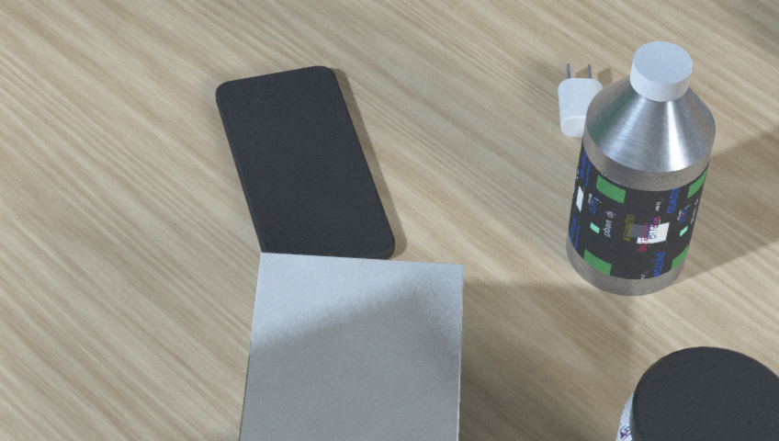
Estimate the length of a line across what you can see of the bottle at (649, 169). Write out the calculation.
Real size ≈ 6.6 cm
Endpoints: (579, 155), (704, 180)
Apparent size = √((704 − 579)² + (180 − 155)²) = 127 px
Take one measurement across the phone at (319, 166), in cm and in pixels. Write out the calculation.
Real size ≈ 7.4 cm
Endpoints: (242, 190), (363, 153)
Apparent size = √((363 − 242)² + (190 − 153)²) = 127 px
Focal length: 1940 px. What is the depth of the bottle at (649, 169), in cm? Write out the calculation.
Depth = focal length × real size ÷ apparent size = 1940 × 6.6 ÷ 127 = 100.8 cm
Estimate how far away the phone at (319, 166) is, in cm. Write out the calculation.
Depth = focal length × real size ÷ apparent size = 1940 × 7.4 ÷ 127 = 113.0 cm
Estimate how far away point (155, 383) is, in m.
1.02
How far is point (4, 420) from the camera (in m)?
1.00
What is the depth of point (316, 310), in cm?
94.6
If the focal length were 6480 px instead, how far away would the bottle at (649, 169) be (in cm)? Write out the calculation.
Depth = focal length × real size ÷ apparent size = 6480 × 6.6 ÷ 127 = 336.8 cm
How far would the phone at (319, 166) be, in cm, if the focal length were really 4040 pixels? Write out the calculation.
Depth = focal length × real size ÷ apparent size = 4040 × 7.4 ÷ 127 = 235.4 cm
